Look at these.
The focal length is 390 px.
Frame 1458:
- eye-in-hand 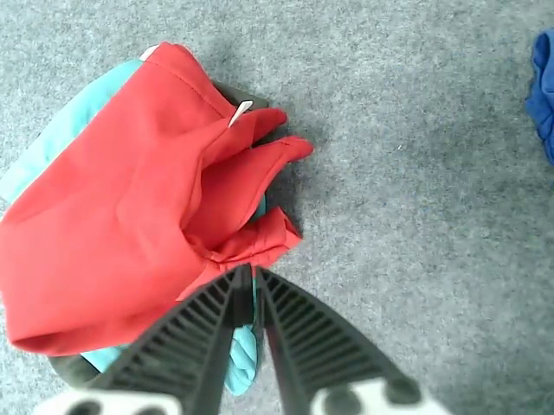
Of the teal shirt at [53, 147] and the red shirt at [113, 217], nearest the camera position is the red shirt.
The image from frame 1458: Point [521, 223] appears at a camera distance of 254mm.
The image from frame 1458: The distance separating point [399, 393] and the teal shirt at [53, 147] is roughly 283mm.
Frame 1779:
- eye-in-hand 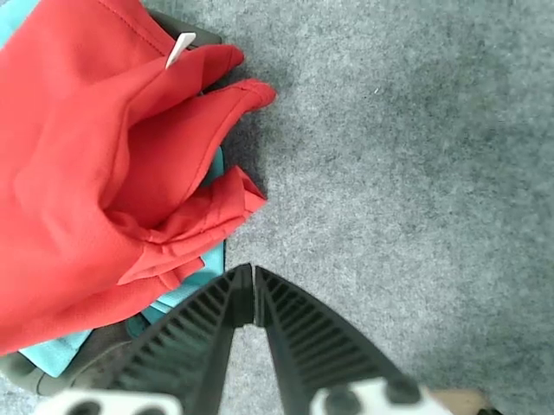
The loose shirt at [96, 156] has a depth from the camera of 130mm.
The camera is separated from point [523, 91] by 223mm.
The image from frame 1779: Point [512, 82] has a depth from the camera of 224mm.
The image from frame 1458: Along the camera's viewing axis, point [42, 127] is 363mm out.
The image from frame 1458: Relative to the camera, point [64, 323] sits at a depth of 176mm.
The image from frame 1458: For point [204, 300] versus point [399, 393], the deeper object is point [204, 300].
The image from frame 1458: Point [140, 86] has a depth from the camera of 249mm.
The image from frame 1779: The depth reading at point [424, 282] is 241mm.
